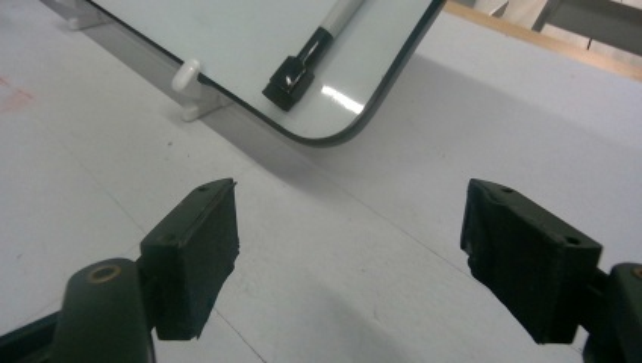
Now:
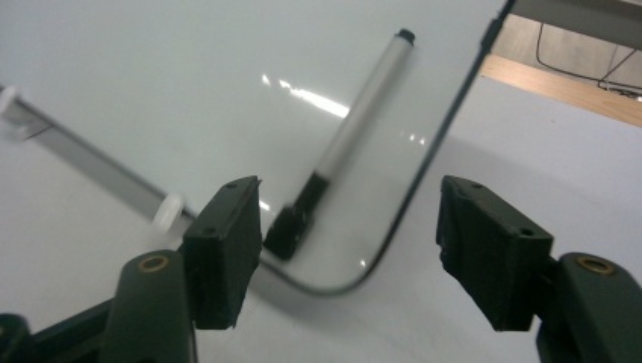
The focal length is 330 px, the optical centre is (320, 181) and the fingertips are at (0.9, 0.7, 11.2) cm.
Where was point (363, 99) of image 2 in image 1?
out of view
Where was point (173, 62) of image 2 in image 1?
out of view
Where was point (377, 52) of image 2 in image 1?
out of view
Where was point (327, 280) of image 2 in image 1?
[319, 130]
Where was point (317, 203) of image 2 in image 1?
[318, 62]
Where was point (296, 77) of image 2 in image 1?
out of view
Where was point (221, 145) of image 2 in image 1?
[239, 19]
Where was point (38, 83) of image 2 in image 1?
out of view
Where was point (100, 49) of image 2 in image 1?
out of view
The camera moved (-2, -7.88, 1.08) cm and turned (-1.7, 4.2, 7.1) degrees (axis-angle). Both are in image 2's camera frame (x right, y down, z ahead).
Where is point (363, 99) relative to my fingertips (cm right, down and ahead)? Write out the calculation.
Match in image 1: out of view, so can't triangulate
Depth by eye: about 15.4 cm
Right of the camera = (x - centre x) * depth / focal length = (363 - 320) * 15.4 / 330 = 2.0 cm
Down from the camera = (y - centre y) * depth / focal length = (99 - 181) * 15.4 / 330 = -3.8 cm
From the fingertips = (right, down, depth) - fingertips = (2.0, -3.8, 15.4) - (0.9, 0.7, 11.2) = (1.1, -4.5, 4.2) cm
Between the fingers? no
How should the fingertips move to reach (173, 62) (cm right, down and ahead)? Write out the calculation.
Match in image 1: out of view, so can't triangulate
Depth by eye: about 19.5 cm
Right of the camera = (x - centre x) * depth / focal length = (173 - 320) * 19.5 / 330 = -8.7 cm
Down from the camera = (y - centre y) * depth / focal length = (62 - 181) * 19.5 / 330 = -7.0 cm
From the fingertips = (right, down, depth) - fingertips = (-8.7, -7.0, 19.5) - (0.9, 0.7, 11.2) = (-9.6, -7.7, 8.3) cm
Between the fingers? no
